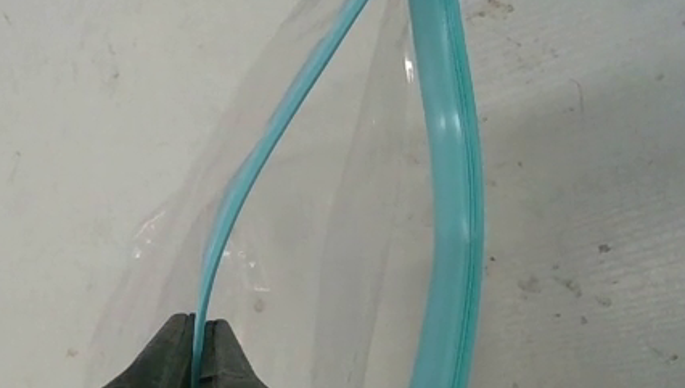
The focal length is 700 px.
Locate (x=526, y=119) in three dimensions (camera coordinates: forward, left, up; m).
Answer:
(0.340, -0.082, 0.033)

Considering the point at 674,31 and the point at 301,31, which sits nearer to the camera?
the point at 674,31

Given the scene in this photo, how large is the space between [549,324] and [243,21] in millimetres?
240

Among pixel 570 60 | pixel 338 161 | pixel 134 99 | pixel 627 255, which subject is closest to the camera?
pixel 627 255

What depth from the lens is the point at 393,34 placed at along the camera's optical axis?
1.242 feet

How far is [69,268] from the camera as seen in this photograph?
42.8 cm

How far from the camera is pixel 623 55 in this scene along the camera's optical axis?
0.33 meters

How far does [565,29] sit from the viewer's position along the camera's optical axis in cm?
34.4

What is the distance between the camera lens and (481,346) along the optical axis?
1.057ft

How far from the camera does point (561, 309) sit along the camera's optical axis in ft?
1.03

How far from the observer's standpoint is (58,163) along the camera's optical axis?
45.4cm

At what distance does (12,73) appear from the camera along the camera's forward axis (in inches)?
19.44

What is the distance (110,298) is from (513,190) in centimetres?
24.0

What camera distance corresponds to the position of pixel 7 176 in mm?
471

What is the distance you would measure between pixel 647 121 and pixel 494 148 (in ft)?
0.20

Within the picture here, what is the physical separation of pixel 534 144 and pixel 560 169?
0.055 feet

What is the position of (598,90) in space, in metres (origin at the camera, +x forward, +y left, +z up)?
(0.332, -0.110, 0.044)

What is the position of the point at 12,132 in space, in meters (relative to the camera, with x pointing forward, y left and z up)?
(0.480, 0.240, 0.046)

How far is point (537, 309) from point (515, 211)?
45mm

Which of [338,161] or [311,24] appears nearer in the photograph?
[338,161]

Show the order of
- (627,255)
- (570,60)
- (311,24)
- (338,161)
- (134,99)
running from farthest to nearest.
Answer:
(134,99), (311,24), (338,161), (570,60), (627,255)

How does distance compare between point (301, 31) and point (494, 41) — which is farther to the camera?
point (301, 31)

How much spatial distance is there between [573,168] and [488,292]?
6.5cm
